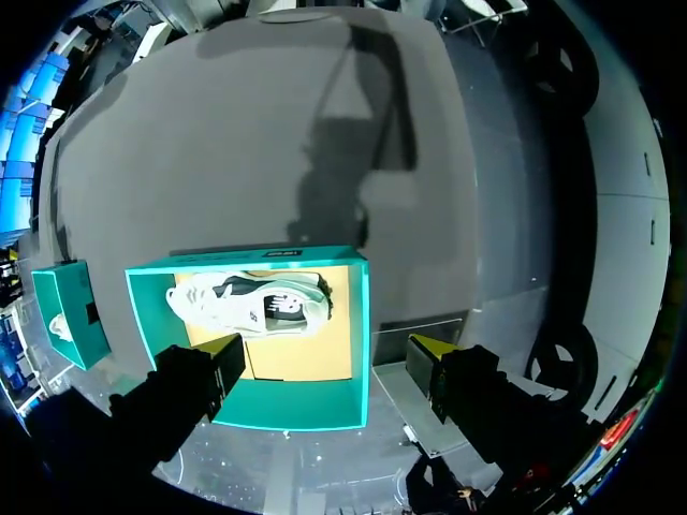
How much distance separates the camera from the spot at pixel 442,140?
a: 38.2 centimetres
b: 4.6 centimetres
c: 9.3 centimetres
d: 18.9 centimetres
Answer: a
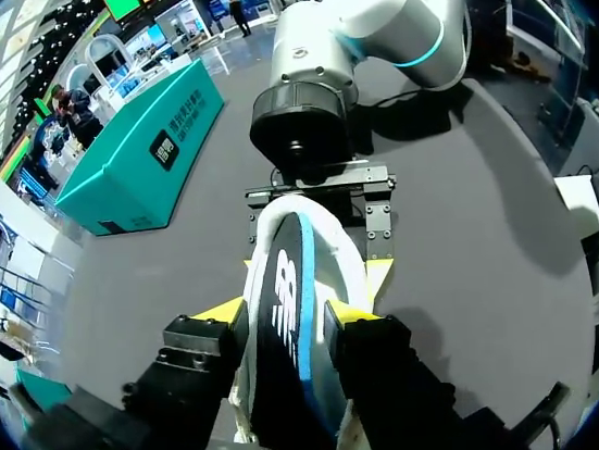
How much distance separates the camera from the spot at pixel 207,305?
a: 77.0 centimetres
b: 42.8 centimetres
c: 13.3 centimetres
d: 23.8 centimetres
Answer: d
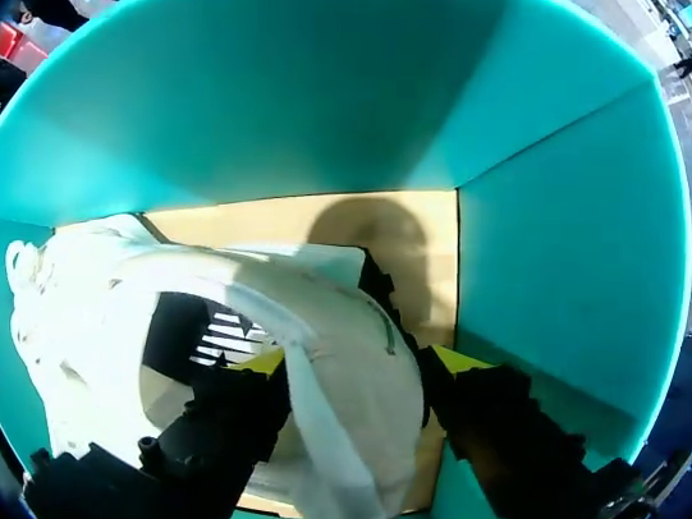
How much distance separates the camera from the spot at pixel 383,275?
a: 1.8 centimetres
b: 3.6 centimetres
c: 7.4 centimetres
d: 15.0 centimetres
Answer: d
